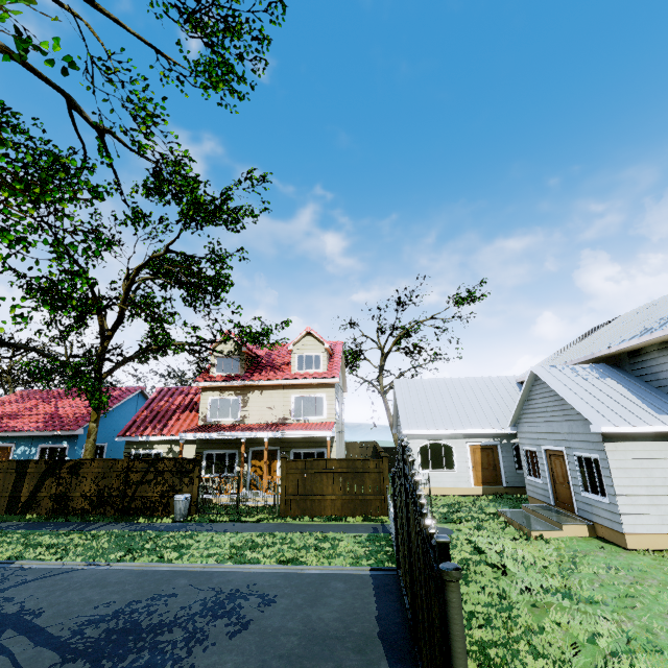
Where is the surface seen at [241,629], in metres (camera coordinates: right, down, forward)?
(-1.78, 5.71, 6.44)

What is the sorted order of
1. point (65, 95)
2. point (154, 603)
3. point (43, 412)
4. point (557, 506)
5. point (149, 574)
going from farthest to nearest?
point (43, 412) → point (65, 95) → point (557, 506) → point (149, 574) → point (154, 603)

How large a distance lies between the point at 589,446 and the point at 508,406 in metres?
8.46

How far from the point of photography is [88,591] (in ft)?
26.8

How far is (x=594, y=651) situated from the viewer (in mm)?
5480

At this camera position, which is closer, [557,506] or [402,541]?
[402,541]

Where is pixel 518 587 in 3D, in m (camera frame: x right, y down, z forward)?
(4.16, 5.71, 7.54)

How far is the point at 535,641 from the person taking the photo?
563 cm

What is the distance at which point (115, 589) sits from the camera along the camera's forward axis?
27.0 feet

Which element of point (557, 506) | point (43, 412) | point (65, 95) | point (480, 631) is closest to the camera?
point (480, 631)

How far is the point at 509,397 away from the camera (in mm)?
19969

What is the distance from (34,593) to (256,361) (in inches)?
565

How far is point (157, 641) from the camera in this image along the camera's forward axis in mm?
6125

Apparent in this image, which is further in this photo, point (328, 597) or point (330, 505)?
point (330, 505)

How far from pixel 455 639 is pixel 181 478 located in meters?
14.8

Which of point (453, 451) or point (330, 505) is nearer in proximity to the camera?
point (330, 505)

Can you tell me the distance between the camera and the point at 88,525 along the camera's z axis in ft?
44.6

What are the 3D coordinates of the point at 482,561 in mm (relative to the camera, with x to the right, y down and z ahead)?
(4102, 6261, 9211)

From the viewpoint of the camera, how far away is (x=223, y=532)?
1233 centimetres

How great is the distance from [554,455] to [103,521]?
61.1 feet

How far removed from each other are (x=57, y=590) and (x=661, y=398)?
18.4m

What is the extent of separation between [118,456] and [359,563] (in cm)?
2166

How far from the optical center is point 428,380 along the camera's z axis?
2206 centimetres
